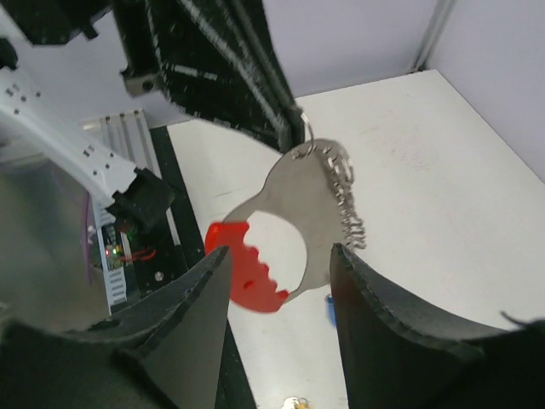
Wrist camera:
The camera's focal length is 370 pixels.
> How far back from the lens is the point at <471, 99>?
34.0 inches
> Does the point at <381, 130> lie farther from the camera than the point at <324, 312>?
yes
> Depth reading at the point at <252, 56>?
6.3 inches
